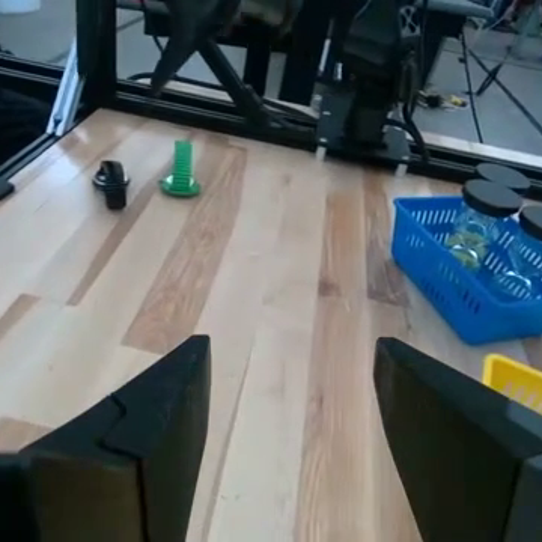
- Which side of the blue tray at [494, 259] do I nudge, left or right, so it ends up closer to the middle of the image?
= right
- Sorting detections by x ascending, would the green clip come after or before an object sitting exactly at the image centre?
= before
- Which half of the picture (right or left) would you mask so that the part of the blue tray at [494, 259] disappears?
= right
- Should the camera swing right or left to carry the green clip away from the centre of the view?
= right
